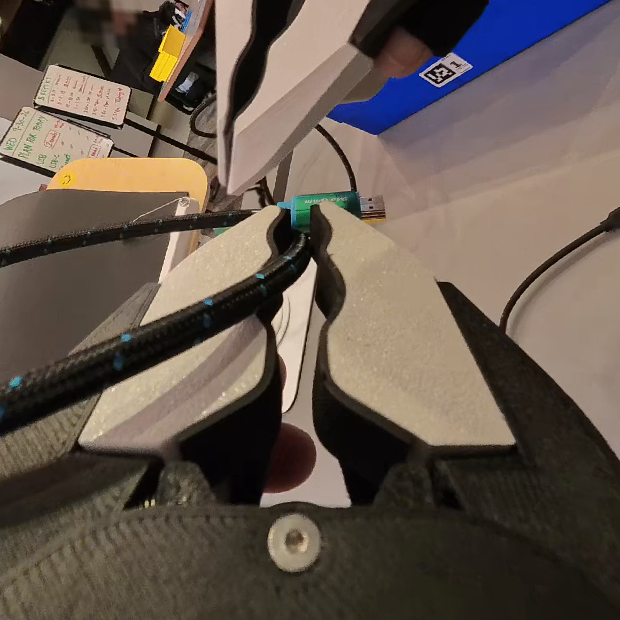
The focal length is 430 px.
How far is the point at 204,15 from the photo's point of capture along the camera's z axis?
6.602 feet

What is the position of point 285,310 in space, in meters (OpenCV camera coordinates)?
(-0.035, -0.005, 0.578)

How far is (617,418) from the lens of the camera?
0.835 feet

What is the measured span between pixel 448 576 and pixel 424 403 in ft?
0.081

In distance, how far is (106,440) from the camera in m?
0.066

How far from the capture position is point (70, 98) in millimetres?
1563

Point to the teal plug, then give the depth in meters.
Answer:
[322,203], 0.119 meters

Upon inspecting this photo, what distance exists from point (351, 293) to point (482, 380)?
0.030 meters

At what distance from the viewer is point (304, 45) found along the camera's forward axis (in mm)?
108

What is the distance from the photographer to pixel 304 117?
4.72 inches

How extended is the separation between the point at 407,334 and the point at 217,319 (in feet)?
0.116

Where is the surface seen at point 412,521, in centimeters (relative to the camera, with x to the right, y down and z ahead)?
(1.2, 2.4, 5.6)

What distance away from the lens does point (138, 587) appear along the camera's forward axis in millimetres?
50

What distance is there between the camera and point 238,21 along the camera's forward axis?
0.386 ft
